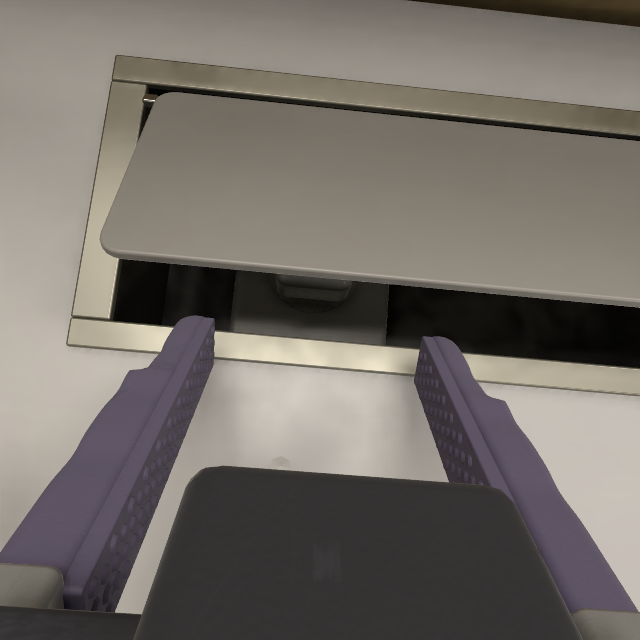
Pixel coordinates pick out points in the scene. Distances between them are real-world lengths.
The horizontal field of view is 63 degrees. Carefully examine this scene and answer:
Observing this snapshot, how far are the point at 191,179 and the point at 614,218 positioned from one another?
15.4 centimetres

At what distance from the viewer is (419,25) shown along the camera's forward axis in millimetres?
227

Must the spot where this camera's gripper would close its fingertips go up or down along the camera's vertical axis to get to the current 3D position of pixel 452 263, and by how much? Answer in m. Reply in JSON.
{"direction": "up", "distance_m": 0.028}

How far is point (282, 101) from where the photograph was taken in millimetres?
218

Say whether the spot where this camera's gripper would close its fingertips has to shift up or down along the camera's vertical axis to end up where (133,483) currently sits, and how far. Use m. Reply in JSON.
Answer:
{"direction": "down", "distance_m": 0.019}

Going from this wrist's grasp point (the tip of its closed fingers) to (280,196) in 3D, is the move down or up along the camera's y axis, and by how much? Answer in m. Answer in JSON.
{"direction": "up", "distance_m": 0.053}

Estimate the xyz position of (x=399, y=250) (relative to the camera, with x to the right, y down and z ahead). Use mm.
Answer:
(26, -23, 173)

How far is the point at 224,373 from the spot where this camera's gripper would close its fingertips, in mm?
46

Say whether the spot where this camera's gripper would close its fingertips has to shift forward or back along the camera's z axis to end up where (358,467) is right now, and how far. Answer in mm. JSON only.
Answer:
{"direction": "forward", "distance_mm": 25}

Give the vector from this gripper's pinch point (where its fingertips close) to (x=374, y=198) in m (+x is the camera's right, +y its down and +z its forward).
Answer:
(0.021, -0.053, 0.018)

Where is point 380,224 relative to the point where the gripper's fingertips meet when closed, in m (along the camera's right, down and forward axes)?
(0.022, -0.043, 0.011)

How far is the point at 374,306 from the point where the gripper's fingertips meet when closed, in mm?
119

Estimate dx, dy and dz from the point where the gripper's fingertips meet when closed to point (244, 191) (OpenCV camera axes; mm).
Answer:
(-26, -55, 15)

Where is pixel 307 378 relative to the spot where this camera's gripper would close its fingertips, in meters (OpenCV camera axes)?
(-0.004, 0.012, 0.029)

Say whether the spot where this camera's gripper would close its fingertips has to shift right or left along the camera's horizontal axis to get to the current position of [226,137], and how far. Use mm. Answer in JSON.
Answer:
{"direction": "left", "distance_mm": 35}

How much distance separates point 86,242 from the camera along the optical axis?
0.658 feet

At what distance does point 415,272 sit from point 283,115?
92 millimetres

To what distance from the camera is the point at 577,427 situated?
200mm

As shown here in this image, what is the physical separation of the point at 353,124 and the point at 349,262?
7.4cm

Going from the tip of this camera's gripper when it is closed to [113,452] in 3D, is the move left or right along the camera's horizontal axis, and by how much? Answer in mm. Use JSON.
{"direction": "left", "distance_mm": 38}
